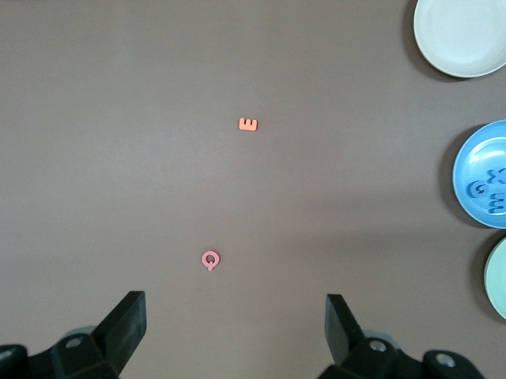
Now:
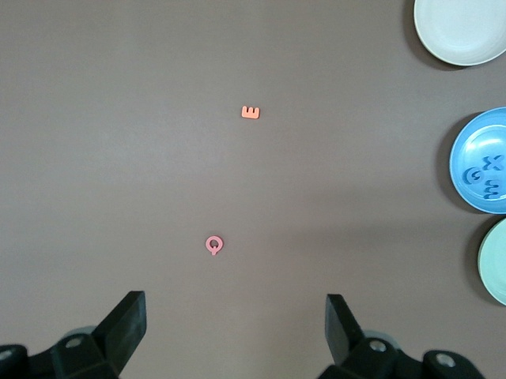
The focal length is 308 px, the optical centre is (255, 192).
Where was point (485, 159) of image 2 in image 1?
[490, 172]
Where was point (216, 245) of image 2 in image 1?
[212, 261]
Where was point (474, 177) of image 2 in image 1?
[478, 190]
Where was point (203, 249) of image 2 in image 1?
[199, 264]
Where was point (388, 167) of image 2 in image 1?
[389, 180]
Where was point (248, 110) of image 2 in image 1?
[246, 122]
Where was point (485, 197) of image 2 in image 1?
[490, 211]
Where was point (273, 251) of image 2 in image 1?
[271, 266]
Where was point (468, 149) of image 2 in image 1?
[472, 162]
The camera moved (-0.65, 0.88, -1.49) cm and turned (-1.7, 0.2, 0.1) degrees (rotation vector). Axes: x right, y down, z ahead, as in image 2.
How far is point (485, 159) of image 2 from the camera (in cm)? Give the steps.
Same point in image 1: (490, 172)
Lens distortion: small
With the camera's turn undone = (490, 172) rotated by (1.7, -0.2, -0.1) degrees = (489, 162)
Disparity in x = 489 − 485 = 4 px, too small to triangulate
Estimated depth ≈ 58.2 cm
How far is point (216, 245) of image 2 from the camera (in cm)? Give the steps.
Same point in image 1: (212, 261)
Lens distortion: small
With the camera's turn undone = (212, 261) rotated by (1.7, -0.2, -0.1) degrees = (211, 252)
Disparity in y = 252 − 245 = 7 px, too small to triangulate
Estimated depth ≈ 61.2 cm
